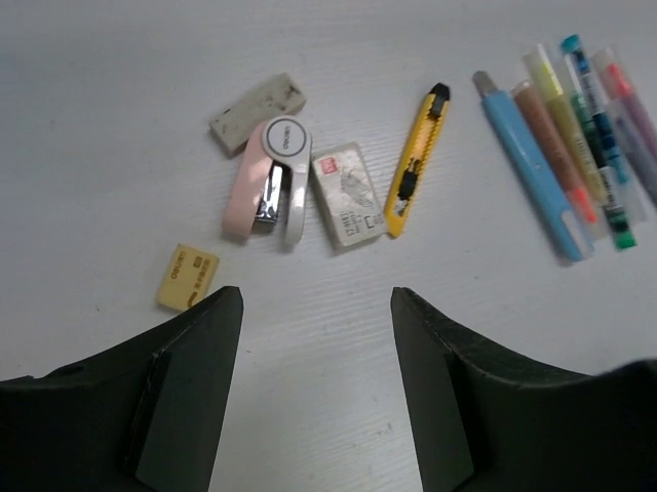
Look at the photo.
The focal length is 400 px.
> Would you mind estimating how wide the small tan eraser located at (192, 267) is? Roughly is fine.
The real-world width of the small tan eraser located at (192, 267) is close to 1 inch.
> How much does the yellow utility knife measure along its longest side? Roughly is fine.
The overall length of the yellow utility knife works out to 4 inches.
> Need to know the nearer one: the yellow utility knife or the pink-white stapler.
Between the pink-white stapler and the yellow utility knife, the nearer to the camera turns out to be the pink-white stapler.
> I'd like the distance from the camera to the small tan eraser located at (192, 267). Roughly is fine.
Seen from the camera, the small tan eraser located at (192, 267) lies at a depth of 8 inches.
